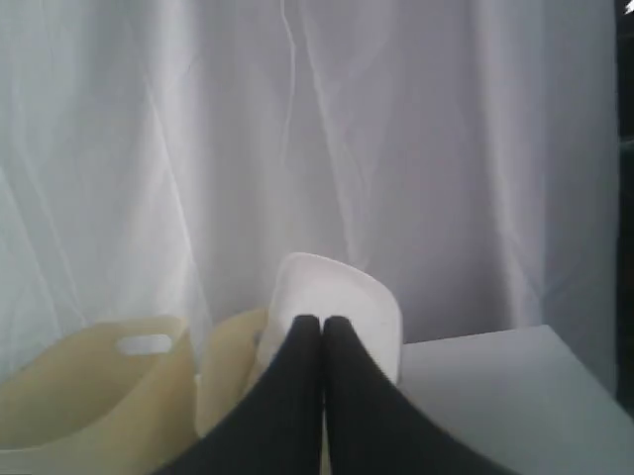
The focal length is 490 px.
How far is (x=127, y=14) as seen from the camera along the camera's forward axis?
2.284ft

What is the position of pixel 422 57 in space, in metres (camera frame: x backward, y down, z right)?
(-0.678, -0.220, 0.148)

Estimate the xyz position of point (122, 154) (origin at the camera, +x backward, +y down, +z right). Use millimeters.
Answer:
(-752, -95, -296)

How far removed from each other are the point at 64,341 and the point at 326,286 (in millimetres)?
370

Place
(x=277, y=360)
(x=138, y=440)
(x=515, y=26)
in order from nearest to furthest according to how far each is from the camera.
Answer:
(x=277, y=360) → (x=138, y=440) → (x=515, y=26)

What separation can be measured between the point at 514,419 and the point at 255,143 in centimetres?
49.3

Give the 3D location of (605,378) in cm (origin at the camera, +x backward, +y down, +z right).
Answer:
(-74.0, 24.3, 43.5)

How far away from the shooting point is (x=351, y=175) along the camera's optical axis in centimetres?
73.2

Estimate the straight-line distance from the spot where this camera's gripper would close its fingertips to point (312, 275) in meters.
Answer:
0.44

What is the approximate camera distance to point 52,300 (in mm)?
821

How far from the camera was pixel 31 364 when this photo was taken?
59.4 centimetres

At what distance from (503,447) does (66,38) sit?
77.1 centimetres

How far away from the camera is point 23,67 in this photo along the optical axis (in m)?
0.72

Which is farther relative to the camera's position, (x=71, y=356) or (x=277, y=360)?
(x=71, y=356)

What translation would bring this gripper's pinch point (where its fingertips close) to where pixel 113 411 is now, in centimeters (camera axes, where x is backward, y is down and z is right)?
(-30.0, 13.4, -17.2)

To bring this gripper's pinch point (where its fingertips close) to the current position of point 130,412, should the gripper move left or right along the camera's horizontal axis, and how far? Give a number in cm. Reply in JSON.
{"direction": "left", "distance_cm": 16.5}

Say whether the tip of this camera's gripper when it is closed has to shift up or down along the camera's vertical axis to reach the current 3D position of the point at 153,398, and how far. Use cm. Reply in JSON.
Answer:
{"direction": "down", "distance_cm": 14.2}

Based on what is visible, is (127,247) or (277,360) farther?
(127,247)

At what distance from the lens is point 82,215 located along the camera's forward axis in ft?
2.56

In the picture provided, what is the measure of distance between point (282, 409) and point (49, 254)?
844 millimetres

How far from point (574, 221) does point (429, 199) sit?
200 mm

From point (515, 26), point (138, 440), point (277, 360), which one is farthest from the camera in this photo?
point (515, 26)

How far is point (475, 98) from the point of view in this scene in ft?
2.25

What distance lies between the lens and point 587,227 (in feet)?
2.28

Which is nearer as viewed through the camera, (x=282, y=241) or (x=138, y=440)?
(x=138, y=440)

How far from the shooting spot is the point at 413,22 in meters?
0.67

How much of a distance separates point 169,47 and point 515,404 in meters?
0.65
